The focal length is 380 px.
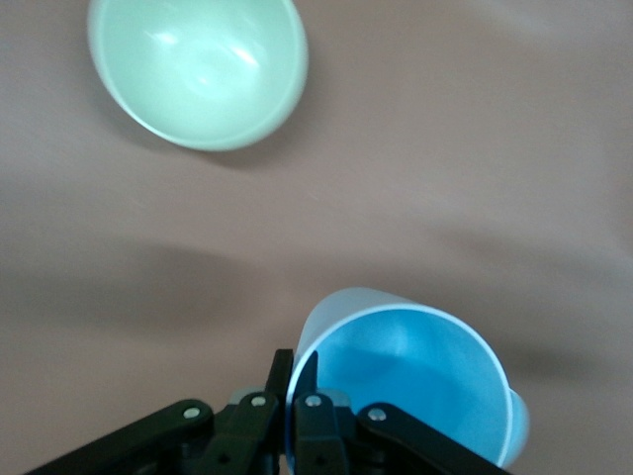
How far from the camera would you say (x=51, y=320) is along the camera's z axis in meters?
0.298

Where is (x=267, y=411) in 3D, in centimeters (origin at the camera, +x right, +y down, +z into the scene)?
(-1.6, 5.1, 11.4)

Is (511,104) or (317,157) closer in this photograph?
(317,157)

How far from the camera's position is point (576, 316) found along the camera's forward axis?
409 millimetres

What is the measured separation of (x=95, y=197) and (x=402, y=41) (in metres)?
0.289

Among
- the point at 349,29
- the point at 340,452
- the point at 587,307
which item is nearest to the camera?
the point at 340,452

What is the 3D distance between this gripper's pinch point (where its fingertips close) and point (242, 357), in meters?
0.184

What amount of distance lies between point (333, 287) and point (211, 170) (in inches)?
5.74

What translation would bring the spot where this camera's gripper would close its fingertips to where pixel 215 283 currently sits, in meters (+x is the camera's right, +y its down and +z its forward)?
(-0.078, -0.027, 0.159)

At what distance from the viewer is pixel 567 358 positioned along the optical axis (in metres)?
0.412

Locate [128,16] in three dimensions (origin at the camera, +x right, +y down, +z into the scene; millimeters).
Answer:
(-130, -153, 258)

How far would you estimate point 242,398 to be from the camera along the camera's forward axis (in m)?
0.121

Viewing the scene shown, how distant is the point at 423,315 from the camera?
0.182 meters

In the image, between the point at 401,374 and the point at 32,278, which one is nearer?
the point at 401,374

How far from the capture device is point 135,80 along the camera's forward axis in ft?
0.876

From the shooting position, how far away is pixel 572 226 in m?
0.396

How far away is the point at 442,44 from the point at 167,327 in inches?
13.66

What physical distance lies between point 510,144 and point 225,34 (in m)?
0.278

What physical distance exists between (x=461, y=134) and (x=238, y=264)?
0.237 meters

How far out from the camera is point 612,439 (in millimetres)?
438

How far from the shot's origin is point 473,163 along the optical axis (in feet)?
1.195

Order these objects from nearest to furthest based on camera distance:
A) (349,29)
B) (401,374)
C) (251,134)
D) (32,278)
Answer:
1. (401,374)
2. (251,134)
3. (32,278)
4. (349,29)

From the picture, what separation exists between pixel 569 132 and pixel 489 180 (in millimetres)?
103

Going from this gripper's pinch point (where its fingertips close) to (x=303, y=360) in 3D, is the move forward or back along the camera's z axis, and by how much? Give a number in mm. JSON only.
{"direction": "back", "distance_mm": 35}

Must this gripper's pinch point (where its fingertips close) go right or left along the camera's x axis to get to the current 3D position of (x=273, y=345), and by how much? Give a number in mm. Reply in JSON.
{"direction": "left", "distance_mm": 31}

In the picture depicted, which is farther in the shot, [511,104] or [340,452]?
[511,104]

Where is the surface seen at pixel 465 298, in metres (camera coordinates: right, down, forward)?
(0.144, 0.056, 0.377)
